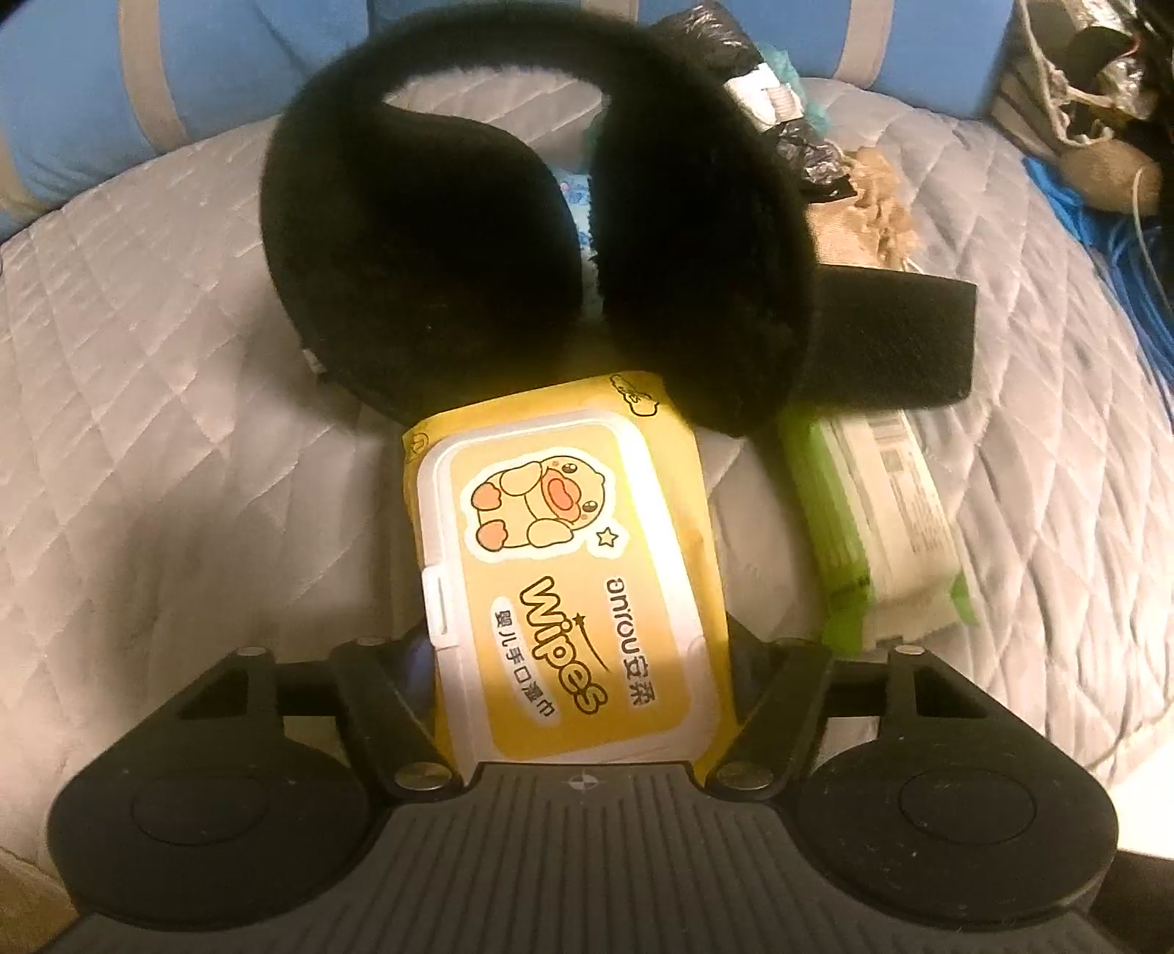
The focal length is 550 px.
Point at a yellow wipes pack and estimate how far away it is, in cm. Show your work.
Location: (566, 558)
Opposite edges: (425, 604), (718, 568)
Span in pixels = √((718 − 425)² + (604 − 568)²) = 295 px
Real span ≈ 6.5 cm
Depth = focal length × real span / span in pixels = 550 × 6.5 / 295 = 12.1 cm
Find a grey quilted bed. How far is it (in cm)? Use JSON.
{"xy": [162, 441], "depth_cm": 18.3}
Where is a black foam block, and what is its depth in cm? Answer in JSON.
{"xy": [888, 346], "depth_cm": 14.8}
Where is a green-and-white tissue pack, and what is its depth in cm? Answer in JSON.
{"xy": [874, 514], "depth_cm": 15.3}
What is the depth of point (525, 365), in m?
0.179
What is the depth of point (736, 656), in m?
0.107
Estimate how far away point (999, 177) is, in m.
0.295
